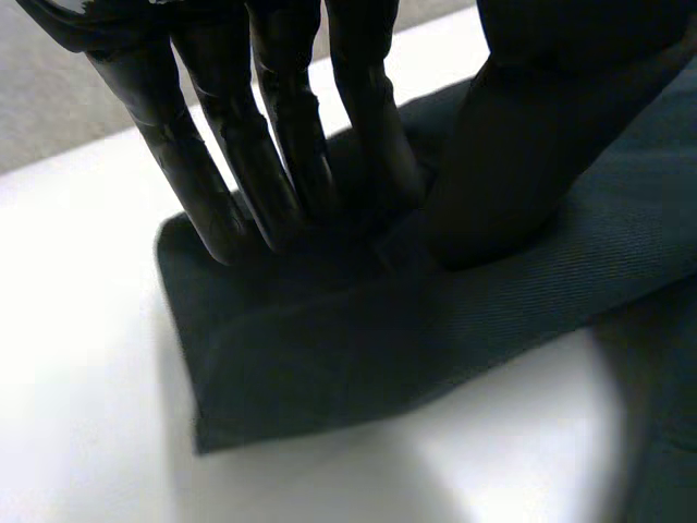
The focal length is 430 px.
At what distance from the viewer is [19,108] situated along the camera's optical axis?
0.48 meters

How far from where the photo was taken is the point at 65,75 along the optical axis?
0.49m

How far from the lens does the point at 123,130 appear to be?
53.5cm

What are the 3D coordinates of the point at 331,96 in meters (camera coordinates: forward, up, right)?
(0.444, 0.176, -0.019)

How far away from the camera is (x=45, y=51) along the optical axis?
0.47 metres

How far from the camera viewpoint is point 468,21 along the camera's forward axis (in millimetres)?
580

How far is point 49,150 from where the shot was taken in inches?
20.22

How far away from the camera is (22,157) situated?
50.6 cm

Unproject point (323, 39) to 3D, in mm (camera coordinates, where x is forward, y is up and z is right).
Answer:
(589, 312, -35)

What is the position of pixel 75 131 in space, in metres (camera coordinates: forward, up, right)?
(0.516, 0.163, -0.334)

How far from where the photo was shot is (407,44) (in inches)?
21.71

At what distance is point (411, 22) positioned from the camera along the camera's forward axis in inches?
24.91
